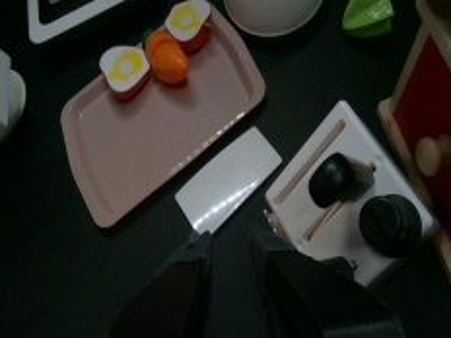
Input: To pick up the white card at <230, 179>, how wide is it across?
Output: around 5.5cm
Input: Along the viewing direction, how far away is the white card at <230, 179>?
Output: around 32.8cm
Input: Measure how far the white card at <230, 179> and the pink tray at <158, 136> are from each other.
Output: around 9.8cm
